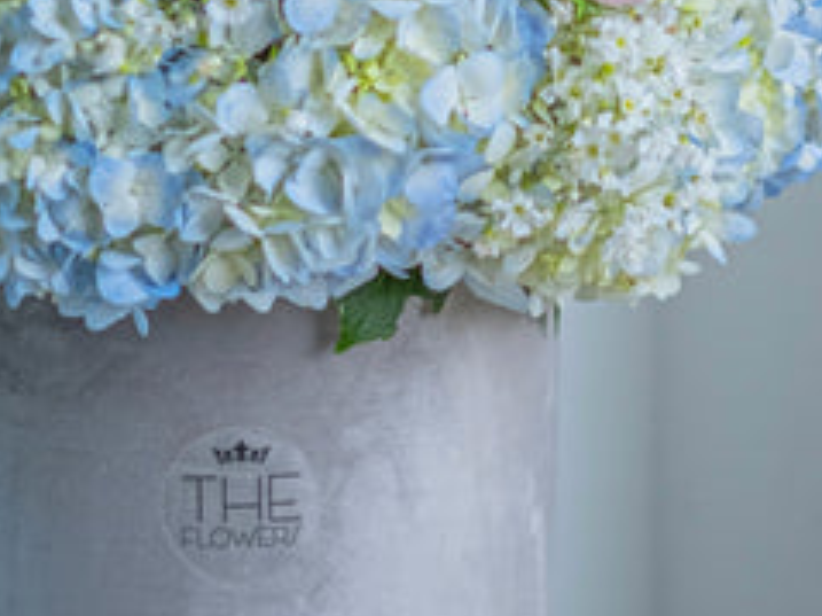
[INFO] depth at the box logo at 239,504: 1.2 meters
